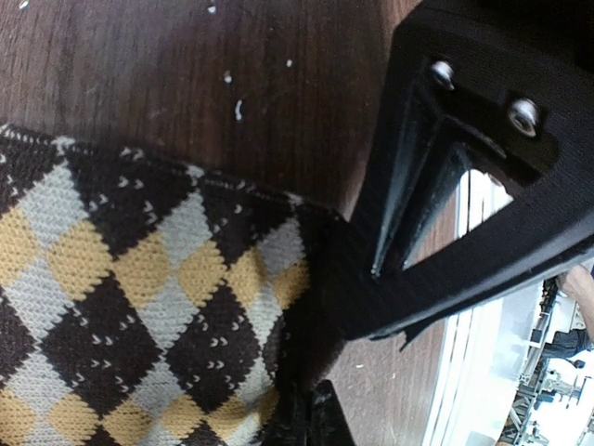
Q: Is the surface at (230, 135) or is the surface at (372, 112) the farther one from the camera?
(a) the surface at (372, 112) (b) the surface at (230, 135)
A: a
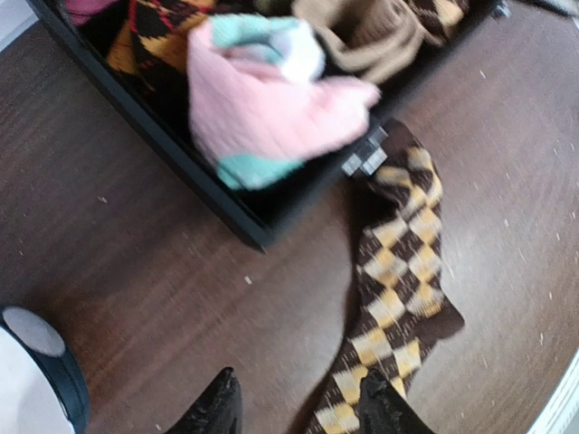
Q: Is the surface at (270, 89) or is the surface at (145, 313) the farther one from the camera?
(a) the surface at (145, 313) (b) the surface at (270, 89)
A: a
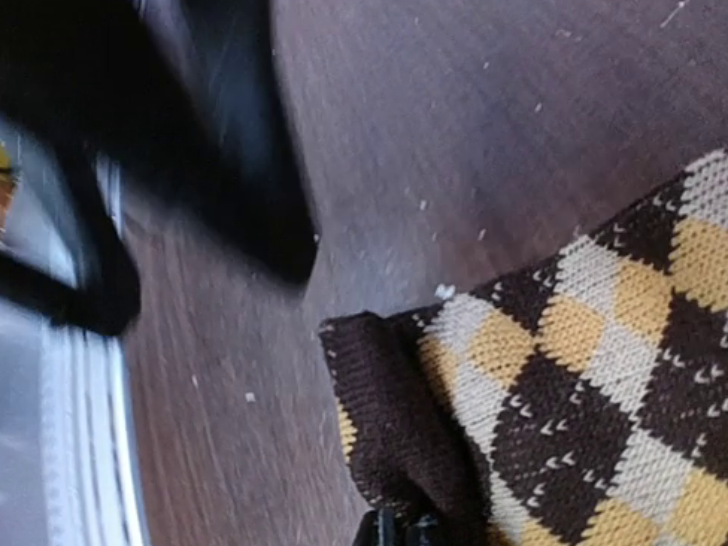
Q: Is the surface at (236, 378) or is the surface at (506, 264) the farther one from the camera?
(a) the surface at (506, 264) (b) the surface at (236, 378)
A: b
